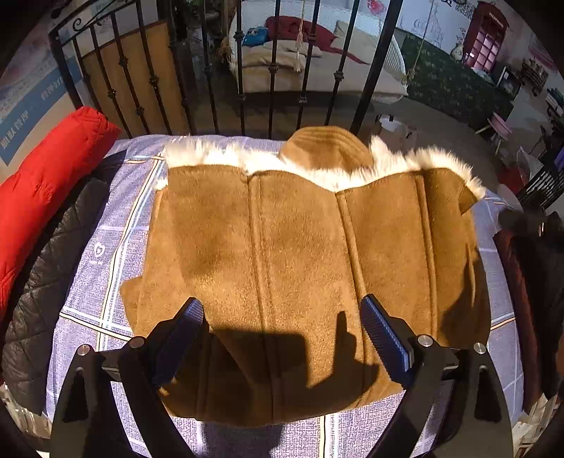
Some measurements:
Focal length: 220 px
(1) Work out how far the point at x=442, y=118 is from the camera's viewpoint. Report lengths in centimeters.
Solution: 170.0 centimeters
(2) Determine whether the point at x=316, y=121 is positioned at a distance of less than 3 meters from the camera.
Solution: Yes
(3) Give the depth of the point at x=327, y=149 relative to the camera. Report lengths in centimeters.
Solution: 27.6 centimeters
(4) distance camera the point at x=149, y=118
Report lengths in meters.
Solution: 0.757 meters
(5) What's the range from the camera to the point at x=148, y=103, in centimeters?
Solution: 68.5 centimeters
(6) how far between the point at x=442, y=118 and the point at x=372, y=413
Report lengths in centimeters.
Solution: 280.9 centimeters
